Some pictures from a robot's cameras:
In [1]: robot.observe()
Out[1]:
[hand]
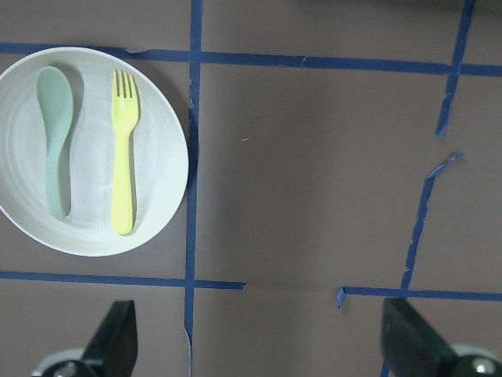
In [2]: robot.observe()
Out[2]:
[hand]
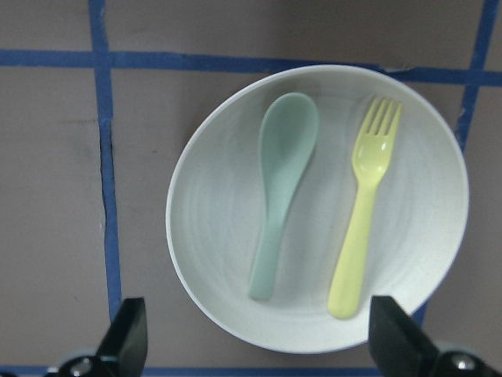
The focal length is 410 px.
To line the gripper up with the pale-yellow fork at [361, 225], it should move 0.078m to the right and 0.001m up.
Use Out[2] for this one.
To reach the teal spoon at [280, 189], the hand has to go right.
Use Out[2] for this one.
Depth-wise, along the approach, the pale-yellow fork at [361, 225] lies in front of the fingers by 0.131m.
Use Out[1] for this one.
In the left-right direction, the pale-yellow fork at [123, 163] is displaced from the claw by 0.120m to the left.
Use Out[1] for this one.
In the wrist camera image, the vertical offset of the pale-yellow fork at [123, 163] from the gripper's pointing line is 0.033m up.
